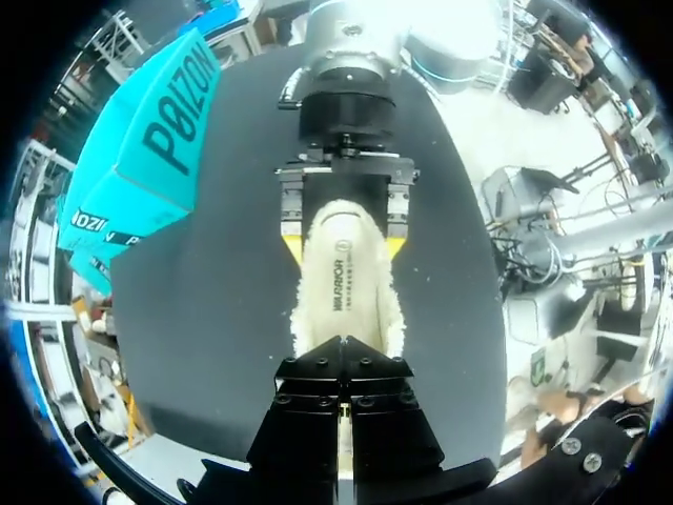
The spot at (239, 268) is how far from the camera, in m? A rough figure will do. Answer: It's 0.25 metres away.
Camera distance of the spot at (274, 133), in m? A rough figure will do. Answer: I'd estimate 0.28 metres.
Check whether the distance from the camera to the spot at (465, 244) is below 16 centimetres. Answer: nope
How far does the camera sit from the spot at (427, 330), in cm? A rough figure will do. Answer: Depth: 23 centimetres.
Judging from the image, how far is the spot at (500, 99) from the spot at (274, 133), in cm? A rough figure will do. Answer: Roughly 197 centimetres in a straight line.
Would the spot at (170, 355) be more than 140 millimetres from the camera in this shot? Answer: yep
